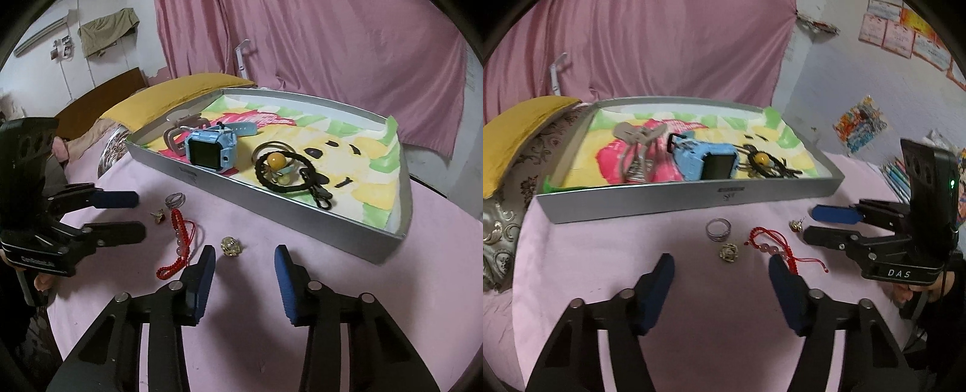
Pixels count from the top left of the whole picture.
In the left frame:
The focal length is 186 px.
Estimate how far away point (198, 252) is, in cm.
13.9
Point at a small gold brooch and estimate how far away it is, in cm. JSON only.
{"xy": [159, 215], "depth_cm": 16.7}
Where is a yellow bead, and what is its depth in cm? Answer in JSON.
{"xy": [276, 158], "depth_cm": 16.2}
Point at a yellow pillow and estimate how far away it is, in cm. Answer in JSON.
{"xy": [169, 96], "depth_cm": 52.5}
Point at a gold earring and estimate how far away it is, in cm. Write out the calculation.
Position in the image: (231, 246)
Edges: (220, 246), (241, 246)
Size in the image = 241 − 220 = 21 px
Real size ≈ 1.5 cm
Depth = focal length × real size ÷ size in the image = 186 × 1.5 ÷ 21 = 13.3 cm
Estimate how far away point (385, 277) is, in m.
0.101
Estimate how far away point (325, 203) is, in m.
0.147
